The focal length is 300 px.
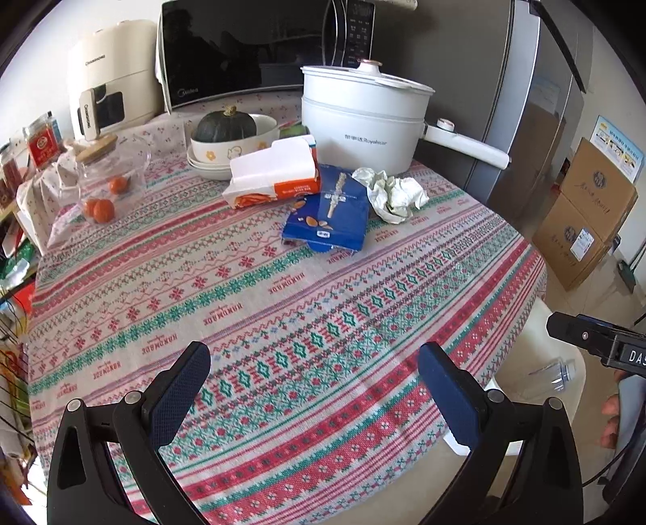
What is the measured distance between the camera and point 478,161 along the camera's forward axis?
1.491 feet

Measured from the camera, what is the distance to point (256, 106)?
444mm

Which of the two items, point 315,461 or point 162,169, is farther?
point 162,169

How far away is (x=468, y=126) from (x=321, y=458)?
67.1 cm

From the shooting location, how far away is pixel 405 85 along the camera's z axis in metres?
0.252

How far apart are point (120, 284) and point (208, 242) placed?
0.127 metres

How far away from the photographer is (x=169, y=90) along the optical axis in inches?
12.06

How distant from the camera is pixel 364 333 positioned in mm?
216

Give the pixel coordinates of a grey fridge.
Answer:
(505, 101)

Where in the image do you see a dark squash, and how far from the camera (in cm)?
(230, 133), 30.9 cm

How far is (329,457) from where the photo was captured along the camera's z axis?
0.148 m

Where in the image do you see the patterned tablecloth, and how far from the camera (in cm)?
(283,323), 22.2 cm

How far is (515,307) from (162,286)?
0.423 metres

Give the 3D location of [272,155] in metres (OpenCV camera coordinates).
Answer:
(-0.054, -0.146, 0.283)

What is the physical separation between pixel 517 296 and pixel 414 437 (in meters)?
0.233

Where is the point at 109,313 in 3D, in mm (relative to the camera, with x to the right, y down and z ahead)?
(-232, 45, 206)

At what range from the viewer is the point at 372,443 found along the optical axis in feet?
0.505

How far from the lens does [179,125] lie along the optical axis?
15.46 inches

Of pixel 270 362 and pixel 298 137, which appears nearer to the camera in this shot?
pixel 270 362

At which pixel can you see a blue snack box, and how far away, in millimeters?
(329,214), 284 millimeters

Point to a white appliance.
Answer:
(113, 81)

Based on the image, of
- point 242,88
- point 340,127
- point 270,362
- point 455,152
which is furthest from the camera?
point 455,152

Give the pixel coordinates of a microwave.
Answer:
(242, 49)
